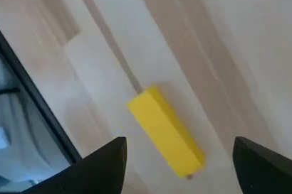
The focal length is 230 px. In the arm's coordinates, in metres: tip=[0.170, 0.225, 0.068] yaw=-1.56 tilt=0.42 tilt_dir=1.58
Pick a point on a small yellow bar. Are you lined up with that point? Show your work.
Small yellow bar: at (165, 141)
Spot straight below the gripper: (213, 102)
Error right in the picture ≈ -0.030 m
Error up in the picture ≈ -0.030 m
Picture right, in the arm's axes = (cos(yaw), sin(yaw)) = (cos(-1.56), sin(-1.56)) = (0.011, -1.000)
Picture up, in the arm's axes = (-sin(yaw), cos(yaw)) = (1.000, 0.011)
Move = error right · picture right + error up · picture up = -0.030 · (0.011, -1.000) + (-0.030) · (1.000, 0.011) = (-0.030, 0.030) m
New position = tip + move = (0.170, 0.225) + (-0.030, 0.030) = (0.140, 0.255) m
Length of the move = √((-0.030)² + 0.030²) = 0.042 m
Lined up (within 0.02 m)? 0.042 ≥ 0.02, so no
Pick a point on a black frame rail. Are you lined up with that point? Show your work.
Black frame rail: at (30, 87)
Spot straight below the gripper: (213, 102)
Error right in the picture ≈ -0.177 m
Error up in the picture ≈ -0.004 m
Picture right, in the arm's axes = (cos(yaw), sin(yaw)) = (cos(-1.56), sin(-1.56)) = (0.011, -1.000)
Picture up, in the arm's axes = (-sin(yaw), cos(yaw)) = (1.000, 0.011)
Move = error right · picture right + error up · picture up = -0.177 · (0.011, -1.000) + (-0.004) · (1.000, 0.011) = (-0.006, 0.177) m
New position = tip + move = (0.170, 0.225) + (-0.006, 0.177) = (0.164, 0.402) m
Length of the move = √((-0.006)² + 0.177²) = 0.177 m
Lined up (within 0.02 m)? 0.177 ≥ 0.02, so no
